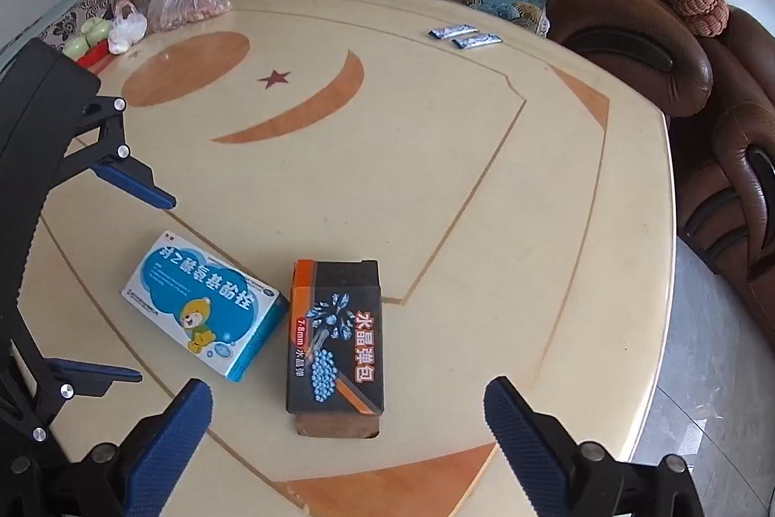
1. Suppose a robot drags the blue box at (203, 304) a little to the left. Relative to the image, is that toward the centre or away from the centre?
Away from the centre.
2. If the camera had to dodge the blue box at (203, 304), which way should it dodge, left or right?
Right.
